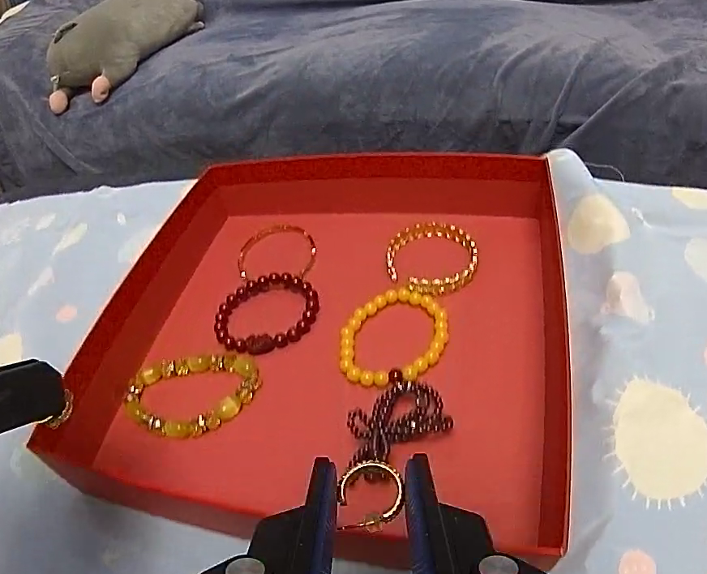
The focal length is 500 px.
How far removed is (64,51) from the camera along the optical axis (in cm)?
89.2

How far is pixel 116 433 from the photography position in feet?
0.84

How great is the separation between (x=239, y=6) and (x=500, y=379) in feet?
4.21

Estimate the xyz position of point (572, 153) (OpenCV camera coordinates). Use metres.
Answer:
(0.159, -0.102, 0.338)

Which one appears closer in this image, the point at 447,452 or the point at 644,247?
the point at 447,452

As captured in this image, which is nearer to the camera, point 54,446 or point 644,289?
point 54,446

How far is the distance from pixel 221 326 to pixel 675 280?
0.28 m

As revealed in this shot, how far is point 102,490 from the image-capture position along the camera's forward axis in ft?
0.68

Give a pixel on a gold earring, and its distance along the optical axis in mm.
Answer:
(370, 495), 208 mm

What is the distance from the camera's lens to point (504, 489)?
199 millimetres

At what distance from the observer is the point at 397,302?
29.1 centimetres

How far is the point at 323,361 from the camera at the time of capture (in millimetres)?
270

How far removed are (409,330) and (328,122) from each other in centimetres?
63.3

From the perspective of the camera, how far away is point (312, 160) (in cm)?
33.6

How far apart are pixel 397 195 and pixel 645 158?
1.968ft

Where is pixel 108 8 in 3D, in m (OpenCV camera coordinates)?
(-0.562, -0.660, 0.932)

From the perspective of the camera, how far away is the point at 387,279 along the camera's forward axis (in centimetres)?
30.7

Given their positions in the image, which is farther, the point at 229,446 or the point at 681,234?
the point at 681,234

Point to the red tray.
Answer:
(557,374)
